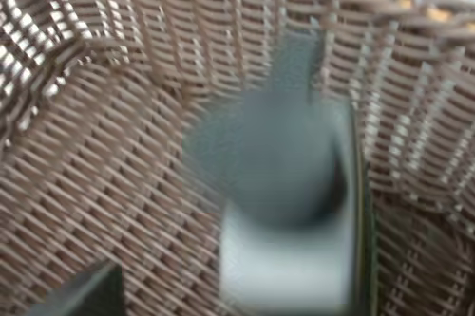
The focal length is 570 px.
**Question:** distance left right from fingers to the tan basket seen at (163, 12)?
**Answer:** Left 6.5 cm

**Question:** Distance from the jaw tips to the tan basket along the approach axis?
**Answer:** About 15.5 cm

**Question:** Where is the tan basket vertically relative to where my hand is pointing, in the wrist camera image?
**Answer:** Up 3.0 cm

